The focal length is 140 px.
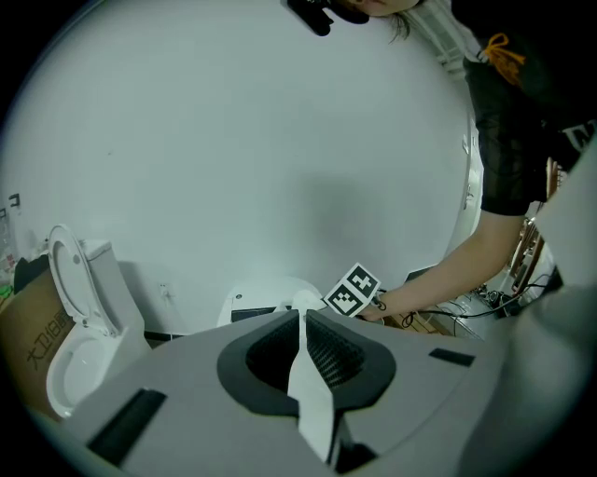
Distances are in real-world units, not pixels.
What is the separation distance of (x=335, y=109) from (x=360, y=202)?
0.418 m

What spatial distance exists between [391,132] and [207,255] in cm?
102.4

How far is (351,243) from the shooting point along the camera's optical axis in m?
0.676

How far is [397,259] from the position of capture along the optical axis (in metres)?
0.855

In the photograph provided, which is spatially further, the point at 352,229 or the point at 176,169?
the point at 352,229

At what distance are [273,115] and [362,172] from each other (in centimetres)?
42.9

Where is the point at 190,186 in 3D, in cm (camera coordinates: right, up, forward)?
(-38.1, 18.2, 39.9)

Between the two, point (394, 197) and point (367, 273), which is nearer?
point (367, 273)

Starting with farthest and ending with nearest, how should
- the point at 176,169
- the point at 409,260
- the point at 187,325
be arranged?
the point at 409,260, the point at 187,325, the point at 176,169

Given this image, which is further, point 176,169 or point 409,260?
point 409,260

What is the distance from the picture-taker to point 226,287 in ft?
1.859

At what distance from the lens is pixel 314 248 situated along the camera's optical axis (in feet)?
2.052

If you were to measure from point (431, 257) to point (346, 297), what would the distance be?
1419 mm

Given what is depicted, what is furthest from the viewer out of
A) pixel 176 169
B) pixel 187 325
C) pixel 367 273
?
pixel 187 325

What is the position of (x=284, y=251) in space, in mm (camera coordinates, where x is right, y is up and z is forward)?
(-68, -50, 588)

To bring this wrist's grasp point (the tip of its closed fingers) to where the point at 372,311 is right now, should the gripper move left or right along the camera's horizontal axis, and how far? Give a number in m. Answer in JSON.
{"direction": "right", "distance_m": 0.141}

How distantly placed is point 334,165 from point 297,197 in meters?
0.203

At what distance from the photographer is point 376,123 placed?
1.652ft

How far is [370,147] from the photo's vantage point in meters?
0.538

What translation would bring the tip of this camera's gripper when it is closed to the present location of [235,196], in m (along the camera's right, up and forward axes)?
(-0.239, 0.206, 0.350)

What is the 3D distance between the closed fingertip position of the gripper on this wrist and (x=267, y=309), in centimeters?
36.9

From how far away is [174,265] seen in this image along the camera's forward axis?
0.464 meters

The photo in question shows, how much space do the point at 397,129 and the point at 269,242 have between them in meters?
0.869

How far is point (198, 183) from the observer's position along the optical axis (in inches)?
15.90

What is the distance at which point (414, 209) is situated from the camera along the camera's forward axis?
2.456 feet

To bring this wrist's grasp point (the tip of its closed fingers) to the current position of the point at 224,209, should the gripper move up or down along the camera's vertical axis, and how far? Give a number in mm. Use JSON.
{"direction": "up", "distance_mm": 161}

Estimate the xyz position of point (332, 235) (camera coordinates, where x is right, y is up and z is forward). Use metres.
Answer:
(0.143, 0.018, 0.629)
